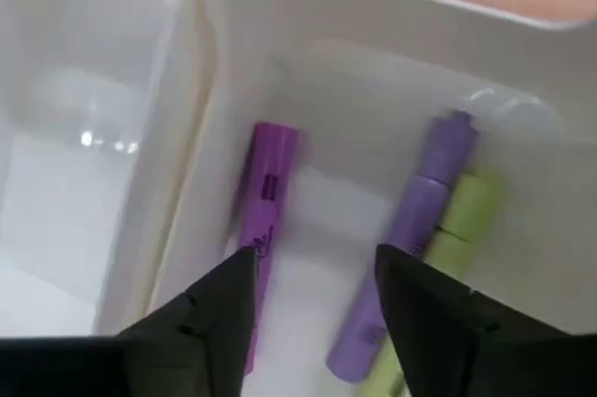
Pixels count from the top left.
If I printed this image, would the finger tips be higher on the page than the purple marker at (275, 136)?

No.

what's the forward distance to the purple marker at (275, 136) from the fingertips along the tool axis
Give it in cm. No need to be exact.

To be level with the purple marker at (275, 136), the gripper must still advance 6 centimeters.

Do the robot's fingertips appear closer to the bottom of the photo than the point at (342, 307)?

No.

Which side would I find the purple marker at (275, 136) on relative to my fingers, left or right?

To reach the purple marker at (275, 136), the hand has to go left.

